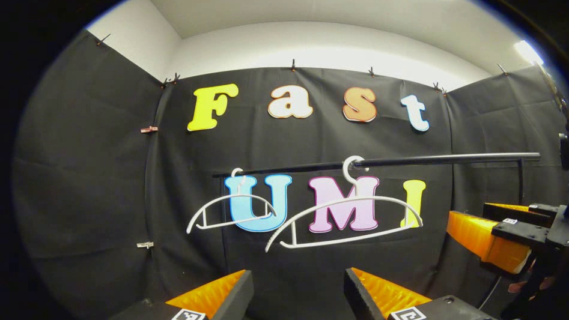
Operator: What is the distance between the camera and the point at (253, 41)? Answer in a sentence.
Robot: The z-distance from the camera to the point at (253, 41) is 1206mm.
Operator: Which lies at the greater depth: the point at (300, 92) or the point at (226, 213)? Answer in a sentence.
Robot: Comparing the point at (300, 92) with the point at (226, 213), the object at greater depth is the point at (300, 92).
Operator: What's the camera depth reading for the point at (336, 310)? Answer in a sentence.
Robot: The camera depth at the point at (336, 310) is 717mm.
Operator: 500mm: is the point at (363, 248) farther than that from the camera? Write 1 for yes and 0 for no.
Robot: 1
